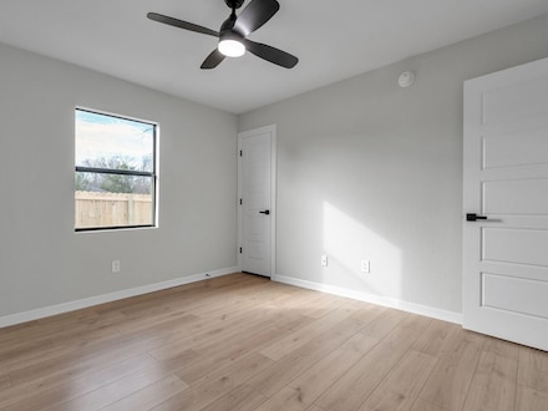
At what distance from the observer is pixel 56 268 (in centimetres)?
293

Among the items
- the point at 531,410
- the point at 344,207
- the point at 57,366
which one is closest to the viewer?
the point at 531,410

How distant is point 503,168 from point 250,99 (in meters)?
2.91

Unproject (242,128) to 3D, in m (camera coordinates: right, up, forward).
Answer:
(-0.49, 1.18, 4.63)

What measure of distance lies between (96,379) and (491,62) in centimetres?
373

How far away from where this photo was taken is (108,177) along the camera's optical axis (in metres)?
3.36

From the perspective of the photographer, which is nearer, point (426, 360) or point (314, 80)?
point (426, 360)

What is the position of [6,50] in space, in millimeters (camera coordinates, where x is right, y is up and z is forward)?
(-2352, 1364, 2633)

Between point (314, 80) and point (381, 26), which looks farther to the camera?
point (314, 80)

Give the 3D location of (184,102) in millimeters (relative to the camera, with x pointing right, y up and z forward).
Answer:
(-1186, 1365, 3995)

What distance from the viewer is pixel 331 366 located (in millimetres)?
1992

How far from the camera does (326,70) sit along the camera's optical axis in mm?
3221

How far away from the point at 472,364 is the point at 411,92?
2351 mm

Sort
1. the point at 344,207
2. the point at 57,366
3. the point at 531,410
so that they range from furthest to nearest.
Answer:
the point at 344,207 → the point at 57,366 → the point at 531,410

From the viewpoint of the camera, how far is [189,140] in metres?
4.05

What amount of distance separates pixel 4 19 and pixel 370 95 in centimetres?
324

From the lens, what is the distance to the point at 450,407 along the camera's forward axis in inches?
62.7

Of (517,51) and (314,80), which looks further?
(314,80)

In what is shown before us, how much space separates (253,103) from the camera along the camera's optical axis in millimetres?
4222

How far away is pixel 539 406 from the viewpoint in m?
1.61

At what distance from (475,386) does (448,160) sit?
1799mm

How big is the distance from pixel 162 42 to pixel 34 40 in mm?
1090

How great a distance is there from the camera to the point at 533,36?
2330mm
